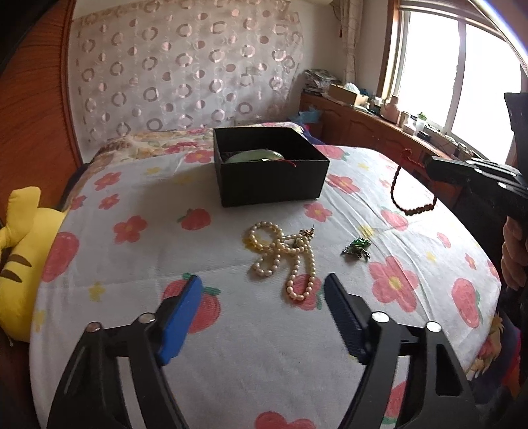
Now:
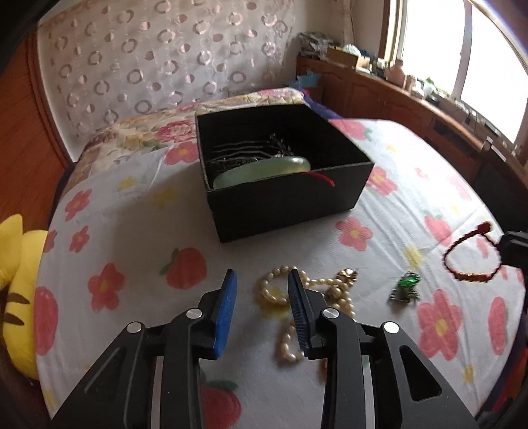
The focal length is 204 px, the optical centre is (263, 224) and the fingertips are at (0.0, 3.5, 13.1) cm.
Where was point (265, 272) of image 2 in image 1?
[251, 225]
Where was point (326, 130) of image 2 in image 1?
[303, 145]
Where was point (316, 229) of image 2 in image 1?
[289, 206]
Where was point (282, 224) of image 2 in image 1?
[266, 199]
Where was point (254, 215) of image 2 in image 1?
[247, 187]
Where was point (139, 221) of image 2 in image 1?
[163, 192]
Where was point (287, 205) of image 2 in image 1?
[269, 183]
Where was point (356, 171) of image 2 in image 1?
[315, 165]
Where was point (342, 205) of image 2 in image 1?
[309, 192]
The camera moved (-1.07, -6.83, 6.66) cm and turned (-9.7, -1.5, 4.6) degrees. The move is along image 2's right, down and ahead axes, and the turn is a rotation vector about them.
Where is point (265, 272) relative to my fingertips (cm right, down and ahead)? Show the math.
In image 1: (251, 225)
Lens distortion: small
With the camera's turn undone = (251, 225) rotated by (9.7, 1.5, -4.6) degrees = (255, 191)
Disparity in y = 191 − 272 = -81 px
Pixels from centre = 191 − 224 = -33 px
Depth = (focal length × move down − pixels from centre × move ahead) / disparity = (204 × (-6.83) − (-33) × 6.66) / (-81) = (-1393.32 − (-219.78)) / (-81) = -1173.54 / (-81) = 14.5 cm
Right of the camera = (x − centre x) × depth / focal length = (265 − 263) × 14.5 / 204 = 0.1 cm
Down from the camera = (y − centre y) × depth / focal length = (272 − 224) × 14.5 / 204 = 3.4 cm
Offset = (right, down, depth) − fingertips = (0.1, 3.4, 14.5) − (0.0, 3.5, 13.1) = (0.1, -0.1, 1.4) cm
Is that point where the fingertips would close? maybe
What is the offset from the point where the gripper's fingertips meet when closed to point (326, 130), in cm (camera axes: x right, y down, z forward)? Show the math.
In image 1: (303, 145)
Lens distortion: large, but it mostly cancels out here
With the camera's turn undone = (303, 145) rotated by (9.7, 1.5, -4.6) degrees = (304, 98)
Disparity in y = 98 − 130 = -32 px
Pixels from centre = 98 − 224 = -126 px
Depth = (focal length × move down − pixels from centre × move ahead) / disparity = (204 × (-6.83) − (-126) × 6.66) / (-32) = (-1393.32 − (-839.16)) / (-32) = -554.16 / (-32) = 17.3 cm
Right of the camera ≈ 6.0 cm
Down from the camera ≈ -9.1 cm
Offset = (right, down, depth) − fingertips = (6.0, -9.1, 17.3) − (0.0, 3.5, 13.1) = (6.0, -12.6, 4.2) cm
Is that point where the fingertips would close? no
